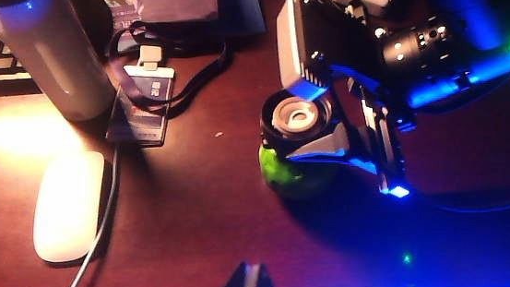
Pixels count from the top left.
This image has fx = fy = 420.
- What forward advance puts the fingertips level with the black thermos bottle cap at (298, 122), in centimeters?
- 24.7 centimeters.
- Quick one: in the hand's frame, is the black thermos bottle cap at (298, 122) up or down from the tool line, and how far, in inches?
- Down: 4.5 inches.
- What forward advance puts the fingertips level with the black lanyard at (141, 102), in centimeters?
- 36.4 centimeters.
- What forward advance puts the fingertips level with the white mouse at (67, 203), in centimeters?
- 24.9 centimeters.
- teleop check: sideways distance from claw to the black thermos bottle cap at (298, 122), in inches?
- Right: 0.5 inches.
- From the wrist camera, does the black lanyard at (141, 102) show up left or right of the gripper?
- Left.
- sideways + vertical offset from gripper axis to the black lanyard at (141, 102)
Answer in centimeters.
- Left: 17.1 centimeters, down: 15.9 centimeters.
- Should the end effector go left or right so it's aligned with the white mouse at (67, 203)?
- Left.
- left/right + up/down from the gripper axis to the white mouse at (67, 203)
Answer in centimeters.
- Left: 21.4 centimeters, down: 20.9 centimeters.
